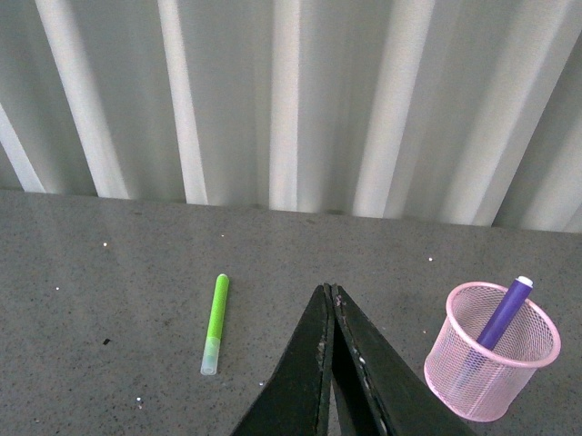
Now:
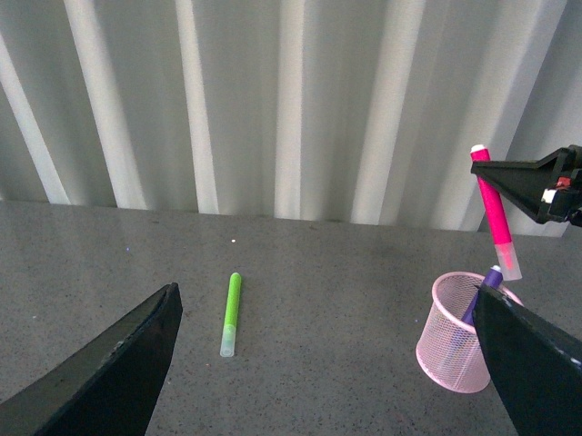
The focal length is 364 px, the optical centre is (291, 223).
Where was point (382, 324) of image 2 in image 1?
[386, 336]
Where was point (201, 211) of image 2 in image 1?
[189, 201]
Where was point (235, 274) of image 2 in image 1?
[222, 276]
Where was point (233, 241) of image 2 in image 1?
[222, 236]
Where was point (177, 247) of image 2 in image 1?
[160, 243]
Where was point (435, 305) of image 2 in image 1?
[448, 321]
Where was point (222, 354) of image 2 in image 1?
[203, 372]
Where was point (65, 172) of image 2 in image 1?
[38, 157]
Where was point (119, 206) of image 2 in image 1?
[99, 195]
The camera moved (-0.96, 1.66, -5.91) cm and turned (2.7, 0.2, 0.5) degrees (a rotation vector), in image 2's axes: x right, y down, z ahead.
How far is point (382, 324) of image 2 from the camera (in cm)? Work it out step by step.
In image 1: (386, 336)
Lens distortion: small
With the camera's turn undone = (386, 336) rotated by (-2.7, -0.2, -0.5) degrees = (387, 354)
Shift in y = 354 − 324 = 30 px
Pixels from centre = 354 − 223 = 131 px
Depth = (focal length × move down − pixels from centre × move ahead) / shift = (364 × 1.66 − 131 × (-5.91)) / 30 = (604.24 − (-774.21)) / 30 = 1378.45 / 30 = 45.9 cm
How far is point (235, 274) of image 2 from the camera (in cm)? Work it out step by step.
In image 1: (222, 276)
Lens distortion: small
With the camera's turn undone = (222, 276) rotated by (-2.7, -0.2, -0.5) degrees = (221, 294)
Shift in y = 294 − 274 = 20 px
Pixels from centre = 294 − 223 = 71 px
Depth = (focal length × move down − pixels from centre × move ahead) / shift = (364 × 1.66 − 71 × (-5.91)) / 20 = (604.24 − (-419.61)) / 20 = 1023.85 / 20 = 51.2 cm
